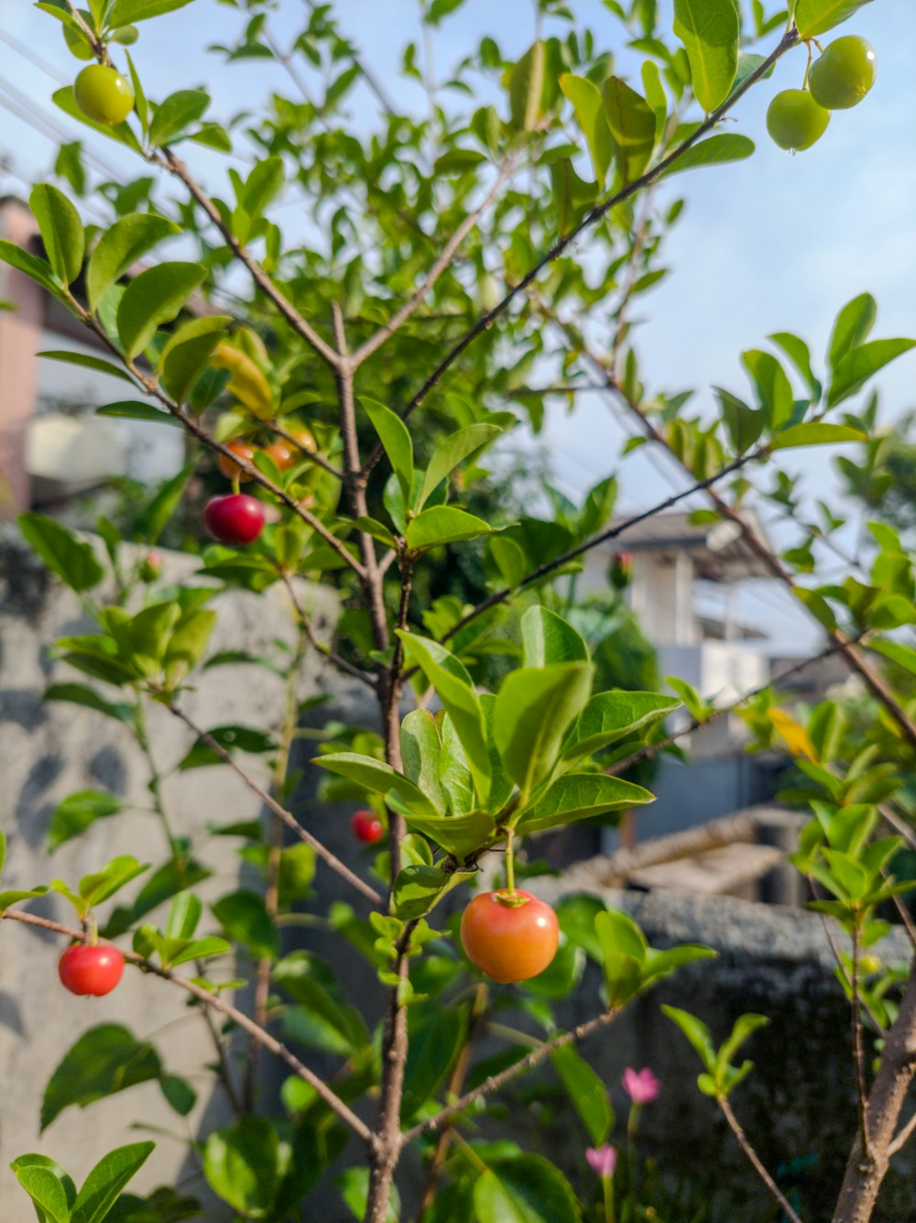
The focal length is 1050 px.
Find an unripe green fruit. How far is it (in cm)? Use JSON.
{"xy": [843, 73], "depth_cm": 25.1}
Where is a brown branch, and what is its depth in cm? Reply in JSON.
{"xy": [591, 220], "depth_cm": 29.6}
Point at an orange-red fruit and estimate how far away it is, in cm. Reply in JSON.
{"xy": [509, 934], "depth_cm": 22.3}
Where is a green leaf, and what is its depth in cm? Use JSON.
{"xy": [455, 702], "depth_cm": 20.5}
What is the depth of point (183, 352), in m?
0.293
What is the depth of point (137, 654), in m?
0.412
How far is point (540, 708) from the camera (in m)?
0.200
